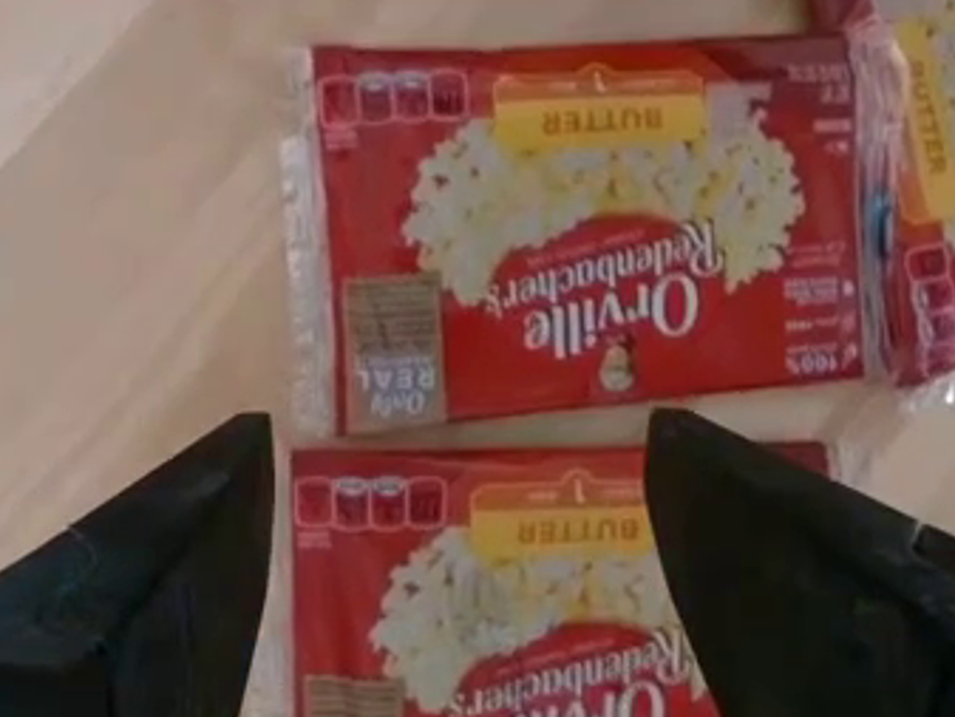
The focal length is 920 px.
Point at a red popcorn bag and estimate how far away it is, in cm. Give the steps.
Location: (576, 242)
Opposite edges: (289, 243), (853, 225)
Size in the image = √((853 − 289)² + (243 − 225)²) = 564 px
Physical size ≈ 16.6 cm
Distance from the camera = focal length × physical size ÷ size in the image = 920 × 16.6 ÷ 564 = 27.1 cm
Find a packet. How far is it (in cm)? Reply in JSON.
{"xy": [500, 684], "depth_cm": 24.9}
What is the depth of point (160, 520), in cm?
7.5
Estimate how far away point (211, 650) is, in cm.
7.9
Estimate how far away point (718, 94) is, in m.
0.261
